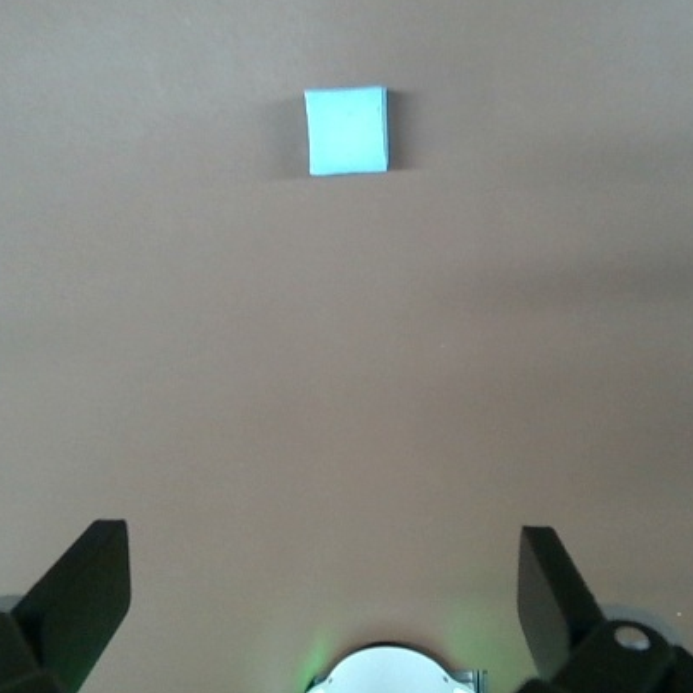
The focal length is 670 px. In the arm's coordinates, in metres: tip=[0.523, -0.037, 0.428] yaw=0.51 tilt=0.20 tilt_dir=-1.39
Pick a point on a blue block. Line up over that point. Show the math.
Blue block: at (348, 118)
Going straight down, the gripper lands at: (385, 249)
Error right in the picture ≈ -0.024 m
Error up in the picture ≈ 0.110 m
Picture right, in the arm's axes = (cos(yaw), sin(yaw)) = (cos(0.51), sin(0.51)) = (0.873, 0.488)
Picture up, in the arm's axes = (-sin(yaw), cos(yaw)) = (-0.488, 0.873)
Move = error right × picture right + error up × picture up = -0.024 × (0.873, 0.488) + 0.110 × (-0.488, 0.873) = (-0.075, 0.084) m
Target = tip + move = (0.523, -0.037) + (-0.075, 0.084) = (0.448, 0.047) m
Distance to move = √((-0.075)² + 0.084²) = 0.113 m
Already lined up (within 0.02 m)? 0.113 ≥ 0.02, so no
